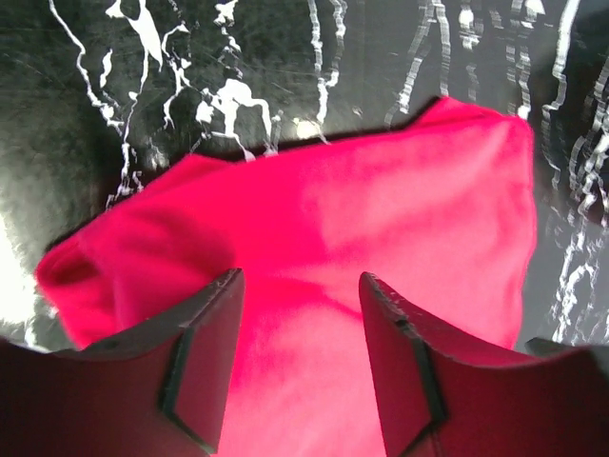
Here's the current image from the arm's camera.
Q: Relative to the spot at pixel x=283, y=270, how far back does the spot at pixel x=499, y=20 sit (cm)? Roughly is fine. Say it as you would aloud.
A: four centimetres
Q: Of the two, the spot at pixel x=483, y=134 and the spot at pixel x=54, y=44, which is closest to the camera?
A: the spot at pixel x=54, y=44
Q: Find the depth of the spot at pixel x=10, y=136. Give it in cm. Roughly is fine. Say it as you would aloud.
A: twelve centimetres
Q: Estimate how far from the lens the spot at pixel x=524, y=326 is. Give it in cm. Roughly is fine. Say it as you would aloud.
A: thirty-three centimetres
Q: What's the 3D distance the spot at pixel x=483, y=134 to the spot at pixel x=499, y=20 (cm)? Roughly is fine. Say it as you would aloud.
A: seven centimetres
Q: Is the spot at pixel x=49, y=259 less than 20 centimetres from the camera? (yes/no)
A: yes
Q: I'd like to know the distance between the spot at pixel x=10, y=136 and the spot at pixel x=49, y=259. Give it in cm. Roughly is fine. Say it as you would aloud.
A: four centimetres
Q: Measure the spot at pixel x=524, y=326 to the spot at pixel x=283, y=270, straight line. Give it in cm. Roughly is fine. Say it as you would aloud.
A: twenty-eight centimetres
